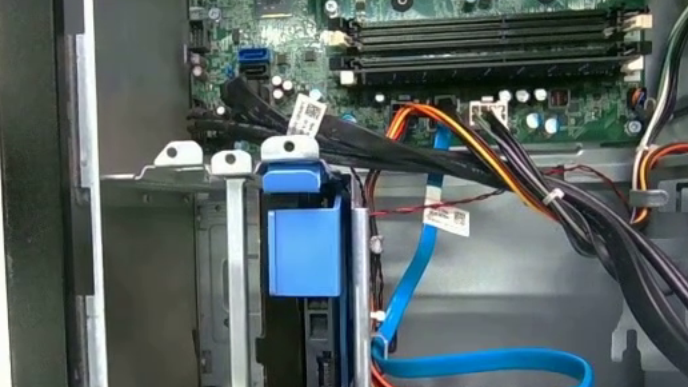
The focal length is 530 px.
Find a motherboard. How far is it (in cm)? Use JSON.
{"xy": [367, 8], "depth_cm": 29.0}
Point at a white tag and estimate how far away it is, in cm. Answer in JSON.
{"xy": [308, 112], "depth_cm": 22.4}
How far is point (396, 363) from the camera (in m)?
0.21
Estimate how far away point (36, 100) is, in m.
0.15
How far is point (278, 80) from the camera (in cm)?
28.8
